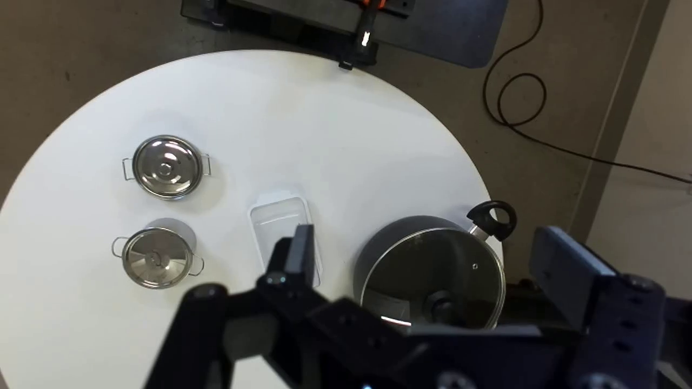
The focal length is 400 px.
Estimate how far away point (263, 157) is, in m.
0.622
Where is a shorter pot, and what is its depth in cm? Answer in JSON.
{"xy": [428, 274], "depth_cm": 63.0}
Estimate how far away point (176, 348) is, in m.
0.089
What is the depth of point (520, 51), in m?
1.543
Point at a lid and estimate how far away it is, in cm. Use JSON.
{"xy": [157, 253], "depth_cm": 56.4}
